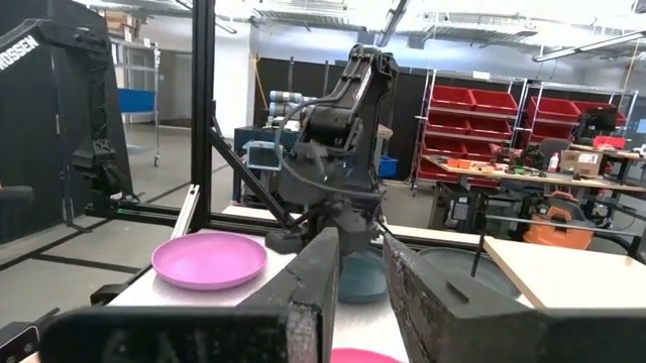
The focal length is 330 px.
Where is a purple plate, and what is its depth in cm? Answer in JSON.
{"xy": [205, 261], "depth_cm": 58.8}
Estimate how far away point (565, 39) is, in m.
4.22
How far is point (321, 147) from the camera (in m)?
0.42
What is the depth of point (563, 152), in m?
3.03
